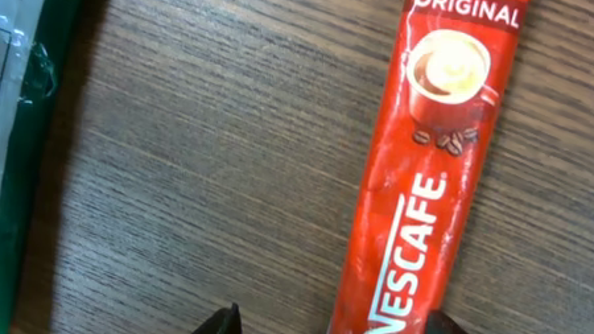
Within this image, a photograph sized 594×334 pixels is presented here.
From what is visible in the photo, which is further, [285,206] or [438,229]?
[285,206]

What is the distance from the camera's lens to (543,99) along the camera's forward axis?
10.4cm

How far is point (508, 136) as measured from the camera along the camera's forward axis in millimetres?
107

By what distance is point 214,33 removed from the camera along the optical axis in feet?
0.396

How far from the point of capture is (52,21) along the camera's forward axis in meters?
0.120

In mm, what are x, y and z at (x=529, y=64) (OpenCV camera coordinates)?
(59, -26, 104)

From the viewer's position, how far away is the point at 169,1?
0.122 meters

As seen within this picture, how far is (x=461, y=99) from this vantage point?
9.5 cm

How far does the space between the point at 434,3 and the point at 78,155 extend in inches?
4.36

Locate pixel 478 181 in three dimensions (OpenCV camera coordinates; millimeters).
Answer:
(48, 4, 110)

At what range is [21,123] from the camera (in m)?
0.124

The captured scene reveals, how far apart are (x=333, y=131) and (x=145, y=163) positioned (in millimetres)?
57

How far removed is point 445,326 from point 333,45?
2.92 inches

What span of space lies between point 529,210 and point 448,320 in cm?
4.5

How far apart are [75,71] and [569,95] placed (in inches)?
5.40

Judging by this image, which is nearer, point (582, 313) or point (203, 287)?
point (582, 313)

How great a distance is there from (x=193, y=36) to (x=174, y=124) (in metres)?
0.026

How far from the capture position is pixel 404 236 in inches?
3.96

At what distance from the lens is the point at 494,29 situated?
0.302 ft

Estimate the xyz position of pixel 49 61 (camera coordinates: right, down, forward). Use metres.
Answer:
(-0.068, -0.029, 0.124)

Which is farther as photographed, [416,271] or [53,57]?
[53,57]
